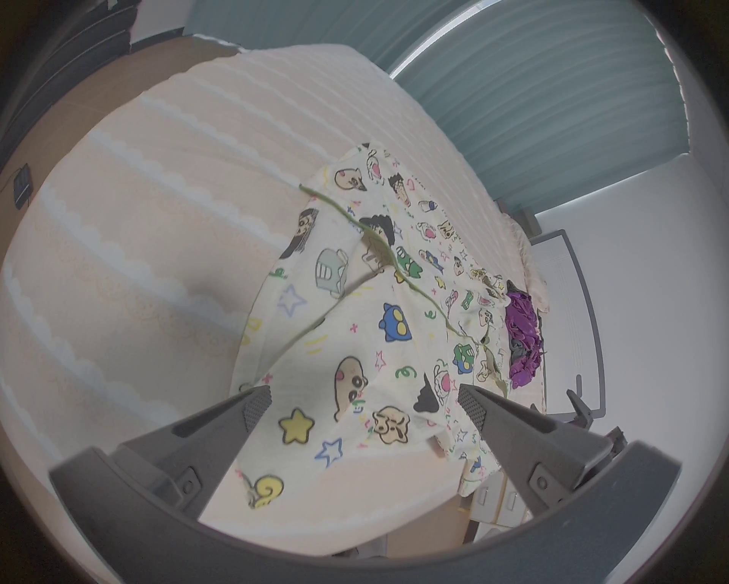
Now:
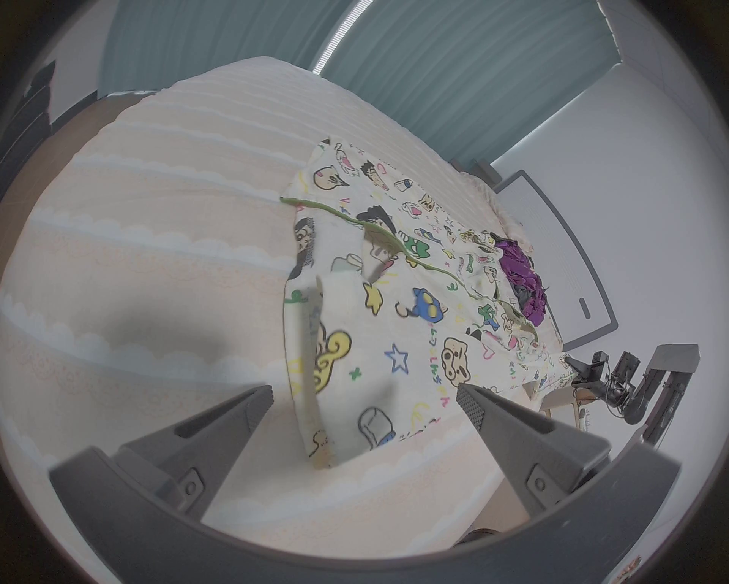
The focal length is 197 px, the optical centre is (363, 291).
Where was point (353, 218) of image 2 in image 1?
[356, 220]
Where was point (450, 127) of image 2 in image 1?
[506, 167]
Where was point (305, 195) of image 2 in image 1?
[321, 188]
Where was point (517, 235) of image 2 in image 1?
[537, 291]
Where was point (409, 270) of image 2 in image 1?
[392, 284]
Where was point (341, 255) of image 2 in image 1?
[331, 248]
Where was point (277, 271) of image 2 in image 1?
[269, 245]
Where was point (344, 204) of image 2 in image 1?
[353, 206]
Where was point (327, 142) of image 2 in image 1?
[366, 145]
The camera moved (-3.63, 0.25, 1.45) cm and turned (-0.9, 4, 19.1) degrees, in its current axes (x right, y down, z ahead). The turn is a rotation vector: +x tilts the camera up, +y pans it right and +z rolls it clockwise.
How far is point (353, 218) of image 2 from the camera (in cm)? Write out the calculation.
In image 1: (356, 220)
Lens distortion: small
Without the rotation = (356, 220) rotated by (0.9, -4, -19.1) degrees = (319, 224)
Shift in x = 319 - 353 = -34 px
Pixels from centre = 319 - 363 = -44 px
Depth = (focal length * move right - pixels from centre * move ahead) / shift = (197 * (-3.63) - (-44) * 1.45) / (-34) = (-715.11 - (-63.8)) / (-34) = -651.31 / (-34) = 19.2 cm
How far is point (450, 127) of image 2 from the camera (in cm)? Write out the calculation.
In image 1: (506, 167)
Lens distortion: too large to triangulate
Depth by eye ≈ 124.4 cm
